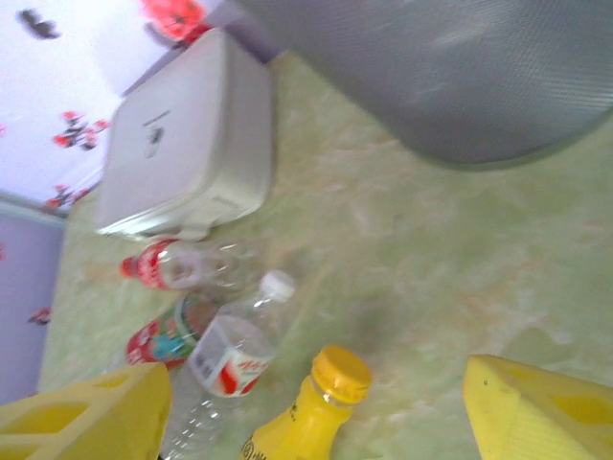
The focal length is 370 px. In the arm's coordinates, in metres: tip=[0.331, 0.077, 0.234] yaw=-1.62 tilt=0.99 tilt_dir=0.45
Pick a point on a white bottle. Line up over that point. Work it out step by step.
White bottle: pixel (235, 350)
Where the gripper would land: (506, 377)
Offset right in the picture ≈ -0.208 m
Offset up in the picture ≈ 0.028 m
Picture right, in the arm's axes = (cos(yaw), sin(yaw)) = (cos(-1.62), sin(-1.62)) = (-0.049, -0.999)
Picture up, in the arm's axes = (-sin(yaw), cos(yaw)) = (0.999, -0.049)
Move = offset right · picture right + offset up · picture up = -0.208 · (-0.049, -0.999) + 0.028 · (0.999, -0.049) = (0.038, 0.206) m
Target = tip + move = (0.331, 0.077) + (0.038, 0.206) = (0.369, 0.283) m
Length of the move = √(0.038² + 0.206²) = 0.209 m
Lined up before the move (within 0.02 m)? 0.209 ≥ 0.02, so no
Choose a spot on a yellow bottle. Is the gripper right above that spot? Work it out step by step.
Yellow bottle: pixel (301, 435)
Where the gripper would land: (506, 377)
Offset right in the picture ≈ -0.120 m
Offset up in the picture ≈ -0.034 m
Picture right, in the arm's axes = (cos(yaw), sin(yaw)) = (cos(-1.62), sin(-1.62)) = (-0.049, -0.999)
Picture up, in the arm's axes = (-sin(yaw), cos(yaw)) = (0.999, -0.049)
Move = offset right · picture right + offset up · picture up = -0.120 · (-0.049, -0.999) + (-0.034) · (0.999, -0.049) = (-0.028, 0.122) m
Target = tip + move = (0.331, 0.077) + (-0.028, 0.122) = (0.303, 0.199) m
Length of the move = √((-0.028)² + 0.122²) = 0.125 m
Lined up (within 0.02 m)? 0.125 ≥ 0.02, so no
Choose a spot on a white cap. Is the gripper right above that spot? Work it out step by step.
White cap: pixel (278, 285)
Where the gripper would land: (506, 377)
Offset right in the picture ≈ -0.170 m
Offset up in the picture ≈ 0.086 m
Picture right, in the arm's axes = (cos(yaw), sin(yaw)) = (cos(-1.62), sin(-1.62)) = (-0.049, -0.999)
Picture up, in the arm's axes = (-sin(yaw), cos(yaw)) = (0.999, -0.049)
Move = offset right · picture right + offset up · picture up = -0.170 · (-0.049, -0.999) + 0.086 · (0.999, -0.049) = (0.094, 0.166) m
Target = tip + move = (0.331, 0.077) + (0.094, 0.166) = (0.425, 0.243) m
Length of the move = √(0.094² + 0.166²) = 0.191 m
Lined up (within 0.02 m)? 0.191 ≥ 0.02, so no
